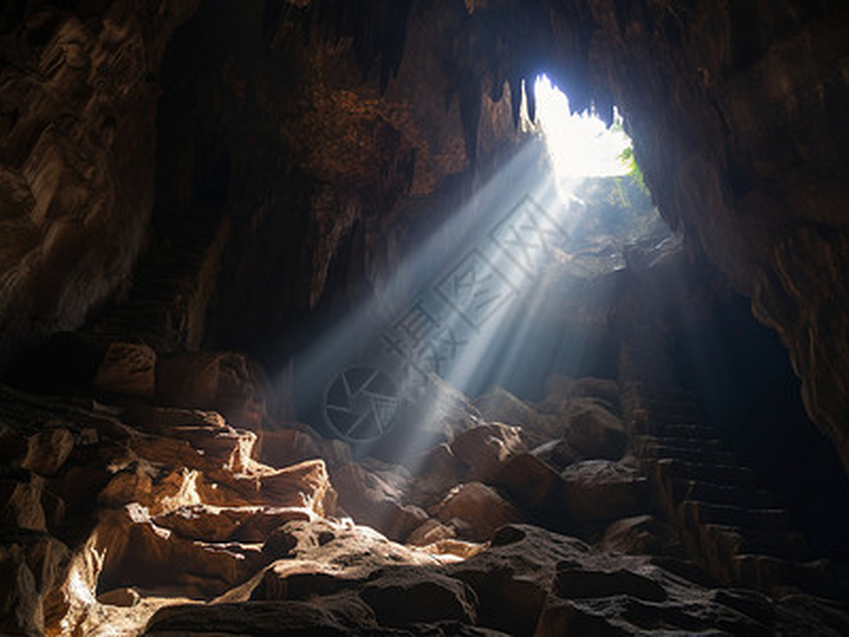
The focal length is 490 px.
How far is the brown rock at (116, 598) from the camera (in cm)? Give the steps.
Edges: (97, 597), (140, 597)
Real size ~ 37.9 cm
Size in pixels = 140 - 97 = 43 px
Depth = focal length * real size / size in pixels = 490 * 37.9 / 43 = 431.9 cm
